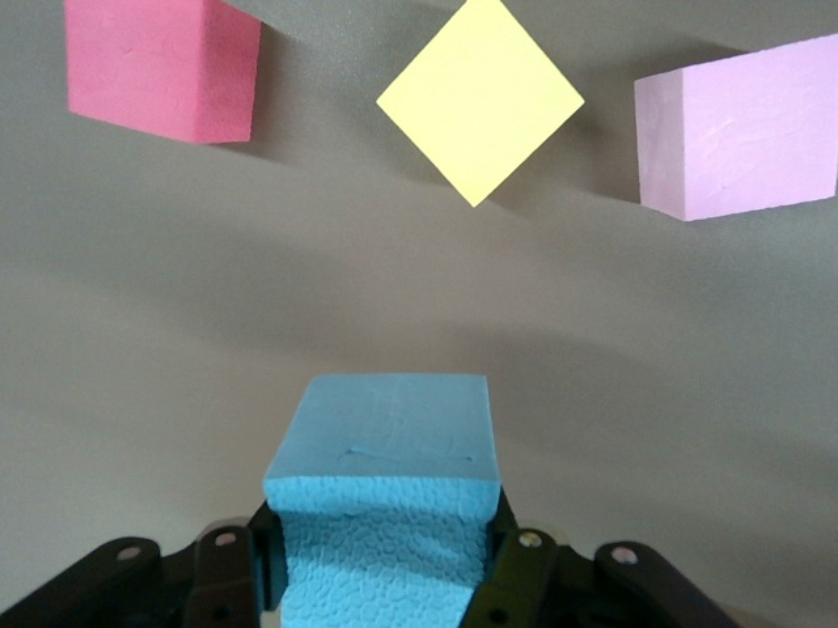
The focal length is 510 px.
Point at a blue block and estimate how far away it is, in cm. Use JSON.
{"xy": [382, 480], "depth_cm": 12.1}
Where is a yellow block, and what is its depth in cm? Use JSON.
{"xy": [481, 97], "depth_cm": 20.4}
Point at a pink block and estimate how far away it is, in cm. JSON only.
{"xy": [164, 68], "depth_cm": 21.4}
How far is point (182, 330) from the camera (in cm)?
32.2
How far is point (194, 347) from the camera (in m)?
0.326
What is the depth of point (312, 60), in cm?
26.2
